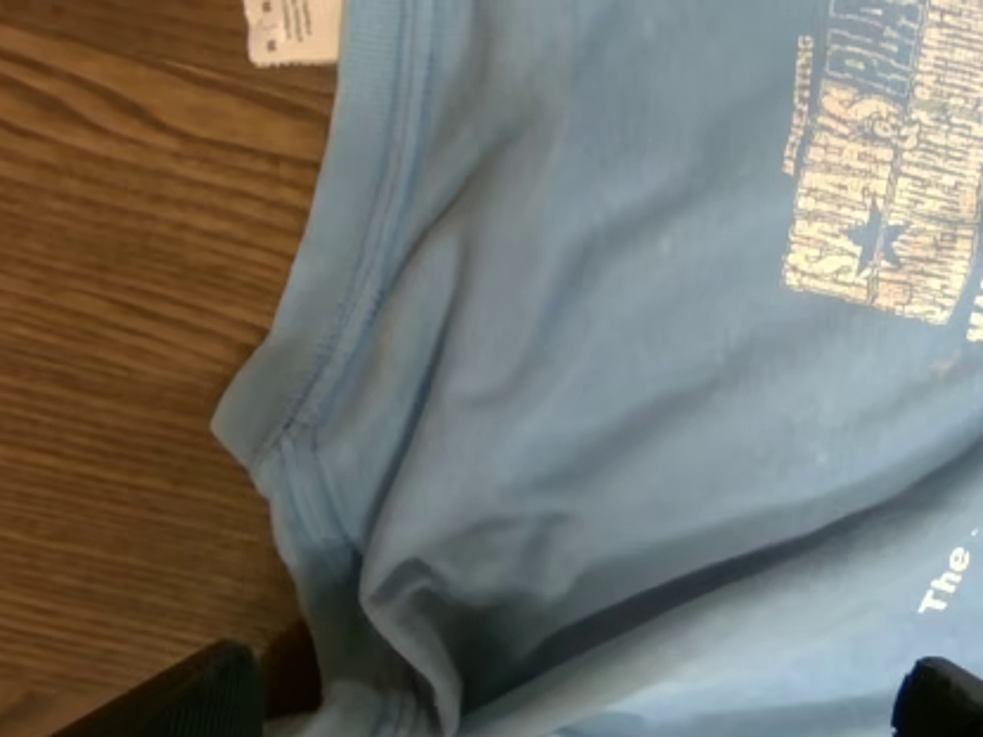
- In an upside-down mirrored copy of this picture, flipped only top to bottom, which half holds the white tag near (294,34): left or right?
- left
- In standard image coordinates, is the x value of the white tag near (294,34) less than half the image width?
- yes
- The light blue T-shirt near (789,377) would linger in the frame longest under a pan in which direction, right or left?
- right
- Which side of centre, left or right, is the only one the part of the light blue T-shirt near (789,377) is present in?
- right
